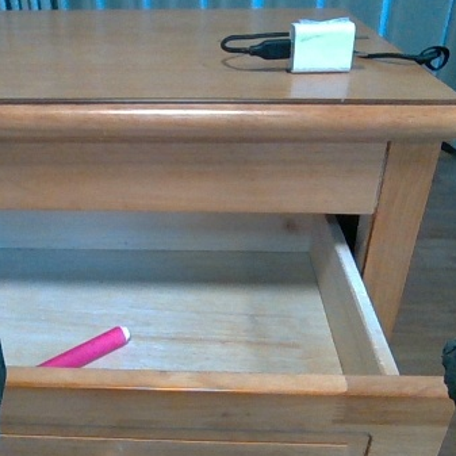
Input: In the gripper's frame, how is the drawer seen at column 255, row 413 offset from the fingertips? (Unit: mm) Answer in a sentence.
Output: Shift 35 millimeters to the right, 156 millimeters down and 123 millimeters forward.
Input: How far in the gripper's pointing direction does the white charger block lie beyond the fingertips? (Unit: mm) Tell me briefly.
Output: 355 millimeters along the approach axis.
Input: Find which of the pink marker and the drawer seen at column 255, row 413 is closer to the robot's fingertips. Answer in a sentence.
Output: The closer one is the drawer.
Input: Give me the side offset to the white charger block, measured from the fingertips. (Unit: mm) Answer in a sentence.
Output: That's 108 millimeters to the right.
